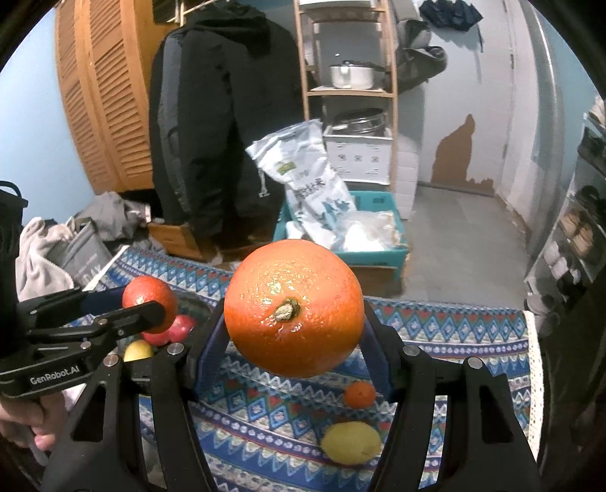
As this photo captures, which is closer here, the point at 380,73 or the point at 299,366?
the point at 299,366

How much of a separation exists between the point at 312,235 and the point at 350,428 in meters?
0.477

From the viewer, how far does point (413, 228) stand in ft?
3.679

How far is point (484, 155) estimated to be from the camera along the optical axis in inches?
44.25

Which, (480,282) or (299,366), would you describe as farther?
(480,282)

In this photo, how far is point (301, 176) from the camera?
1.996ft

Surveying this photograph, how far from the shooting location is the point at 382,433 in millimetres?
245

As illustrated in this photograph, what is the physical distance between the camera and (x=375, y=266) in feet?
1.850

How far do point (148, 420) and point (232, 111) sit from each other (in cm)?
74.0

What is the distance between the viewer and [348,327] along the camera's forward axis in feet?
0.270

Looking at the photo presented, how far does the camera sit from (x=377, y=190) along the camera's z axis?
29.51 inches

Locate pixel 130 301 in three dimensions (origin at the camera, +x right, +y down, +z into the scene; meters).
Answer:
(-0.118, 0.041, 0.136)

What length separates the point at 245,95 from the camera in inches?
21.28

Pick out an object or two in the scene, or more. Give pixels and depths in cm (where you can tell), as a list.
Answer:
- lemon (350,443)
- large orange (294,307): 7.7 cm
- counter (474,341): 30.7 cm
- small orange (360,394): 27.0 cm

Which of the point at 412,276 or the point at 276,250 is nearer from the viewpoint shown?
the point at 276,250

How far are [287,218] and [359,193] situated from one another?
0.805ft

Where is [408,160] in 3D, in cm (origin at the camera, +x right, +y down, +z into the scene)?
(54.5, -39.6, 95.4)

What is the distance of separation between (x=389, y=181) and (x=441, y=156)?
0.963 metres
